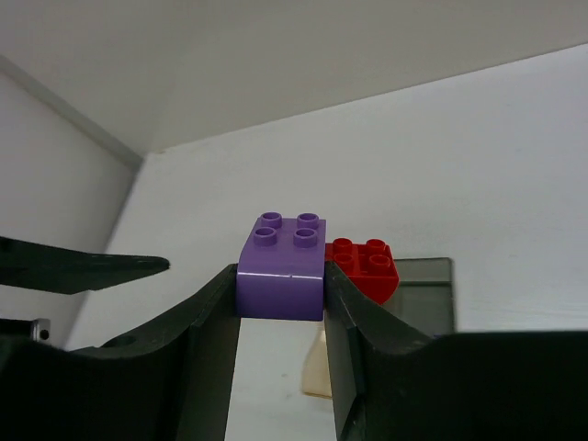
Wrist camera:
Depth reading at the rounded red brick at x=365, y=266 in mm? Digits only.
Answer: 169
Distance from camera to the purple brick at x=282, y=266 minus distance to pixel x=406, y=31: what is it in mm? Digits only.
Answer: -403
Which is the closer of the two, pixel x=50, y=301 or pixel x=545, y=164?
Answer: pixel x=545, y=164
